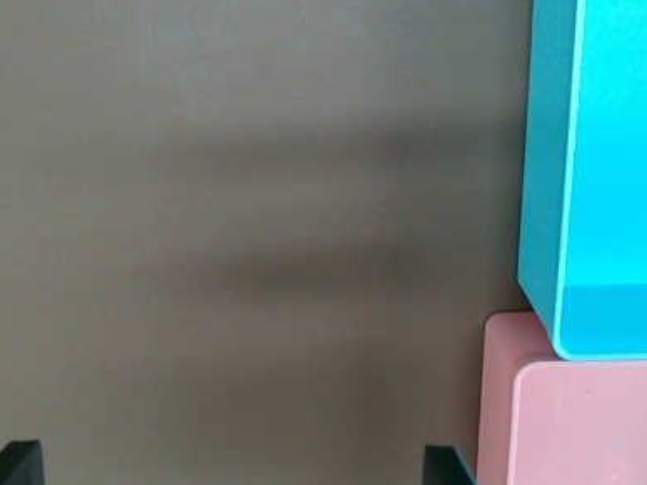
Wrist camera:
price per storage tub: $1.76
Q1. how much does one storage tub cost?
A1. one storage tub costs $1.76.

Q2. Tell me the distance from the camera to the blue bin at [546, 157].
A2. 42.3cm

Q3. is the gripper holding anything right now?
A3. no, nothing between the fingers

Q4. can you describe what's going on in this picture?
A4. a plain grey-brown surface fills most of the view, with some soft shadows across it. on the right there's a bright blue bin next to a pink one, both partly cut off. two dark gripper tips poke in at the bottom edge.

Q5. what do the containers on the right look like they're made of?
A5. they look like they're made of plastic.

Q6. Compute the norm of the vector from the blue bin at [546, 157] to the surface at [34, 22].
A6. 36.0cm

